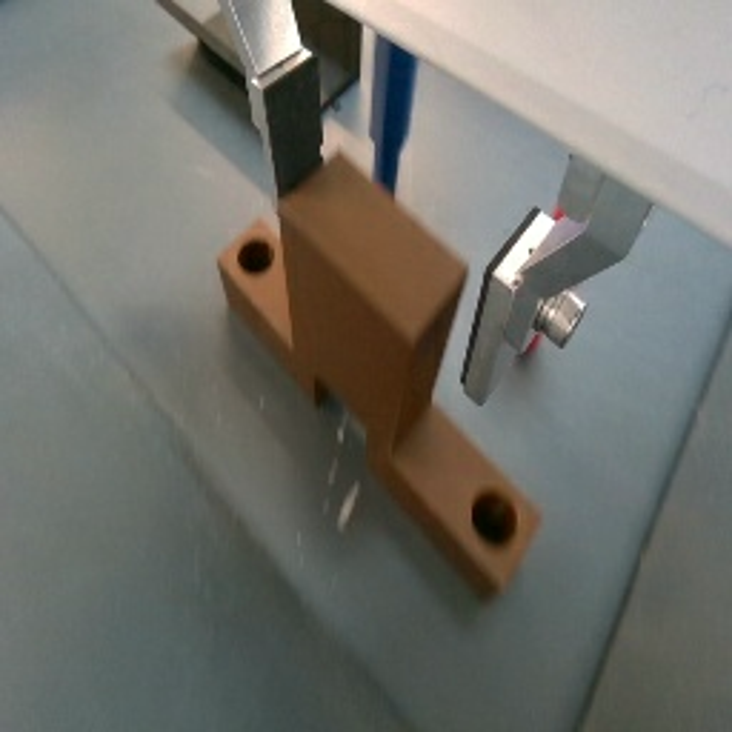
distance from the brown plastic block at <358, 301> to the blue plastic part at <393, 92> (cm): 11.3
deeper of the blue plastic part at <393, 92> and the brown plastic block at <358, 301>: blue plastic part
